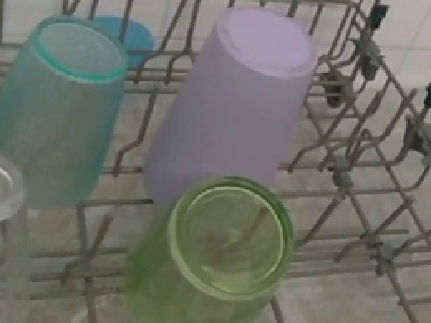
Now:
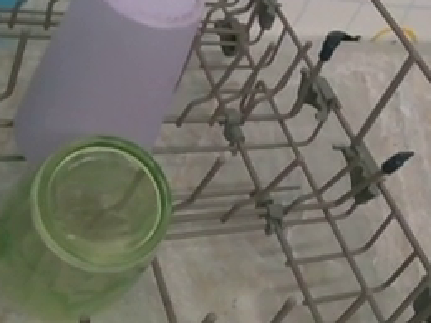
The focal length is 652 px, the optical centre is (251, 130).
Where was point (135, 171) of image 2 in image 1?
[259, 208]
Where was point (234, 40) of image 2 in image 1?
[338, 91]
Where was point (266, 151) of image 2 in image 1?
[373, 196]
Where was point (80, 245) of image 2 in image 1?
[211, 276]
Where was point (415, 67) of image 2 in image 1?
out of view
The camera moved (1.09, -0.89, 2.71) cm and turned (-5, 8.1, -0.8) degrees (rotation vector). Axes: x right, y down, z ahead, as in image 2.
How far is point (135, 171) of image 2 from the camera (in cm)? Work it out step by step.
In image 1: (259, 208)
Lens distortion: small
Corrected for the turn = (259, 208) rotated by (5, -8.1, 0.8) degrees = (166, 151)
Parallax in x = 166 - 135 = 31 px
Pixels from centre = 166 - 251 = -85 px
Depth = (focal length · move right - pixels from centre · move ahead) / parallax = (652 · 1.09 - (-85) · 2.71) / 31 = (710.68 - (-230.35)) / 31 = 941.03 / 31 = 30.4 cm
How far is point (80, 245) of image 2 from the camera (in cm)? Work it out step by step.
In image 1: (211, 276)
Lens distortion: small
Corrected for the turn = (211, 276) rotated by (5, -8.1, 0.8) degrees = (117, 218)
Parallax in x = 117 - 80 = 37 px
Pixels from centre = 117 - 251 = -134 px
Depth = (focal length · move right - pixels from centre · move ahead) / parallax = (652 · 1.09 - (-134) · 2.71) / 37 = (710.68 - (-363.14)) / 37 = 1073.82 / 37 = 29.0 cm
